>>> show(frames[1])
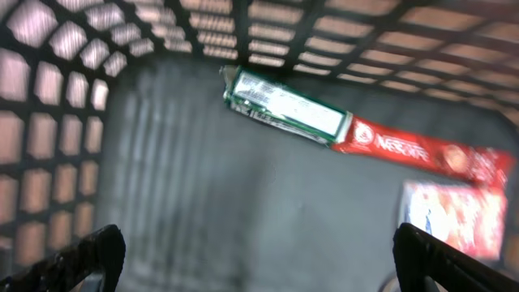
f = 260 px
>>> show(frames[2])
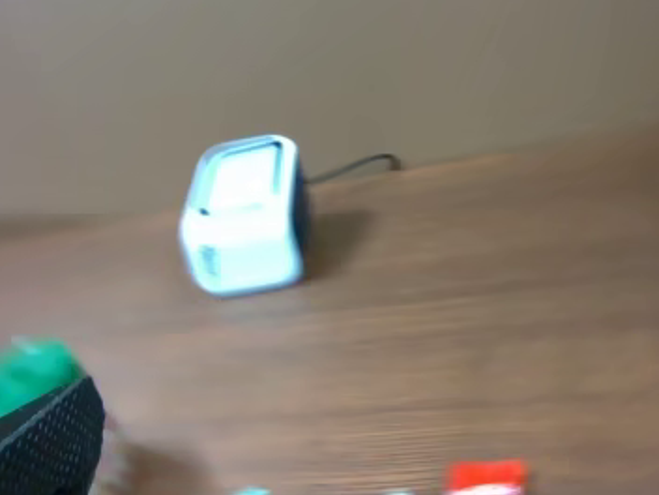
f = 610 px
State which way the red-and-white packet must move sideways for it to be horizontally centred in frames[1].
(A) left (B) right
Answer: A
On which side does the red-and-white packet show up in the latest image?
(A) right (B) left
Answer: A
